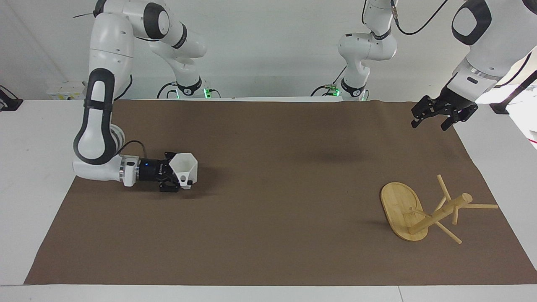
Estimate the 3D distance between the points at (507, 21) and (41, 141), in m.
1.53
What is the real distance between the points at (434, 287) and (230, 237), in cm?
65.2
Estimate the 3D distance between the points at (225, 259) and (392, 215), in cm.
58.5
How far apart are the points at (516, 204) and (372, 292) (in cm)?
68.4
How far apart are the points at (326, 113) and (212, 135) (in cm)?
53.3
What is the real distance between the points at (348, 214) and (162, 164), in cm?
66.7
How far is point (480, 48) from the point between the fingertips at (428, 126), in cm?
24.7
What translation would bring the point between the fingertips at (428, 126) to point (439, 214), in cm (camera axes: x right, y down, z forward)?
2.7, 25.0, -1.0
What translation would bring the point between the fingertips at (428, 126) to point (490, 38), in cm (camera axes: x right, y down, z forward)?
-1.3, -15.7, -22.2
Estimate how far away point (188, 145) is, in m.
1.08
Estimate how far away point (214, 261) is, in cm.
82.0
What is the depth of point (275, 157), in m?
1.06
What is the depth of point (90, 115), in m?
0.67
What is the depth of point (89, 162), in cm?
69.3
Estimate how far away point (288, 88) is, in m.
1.99
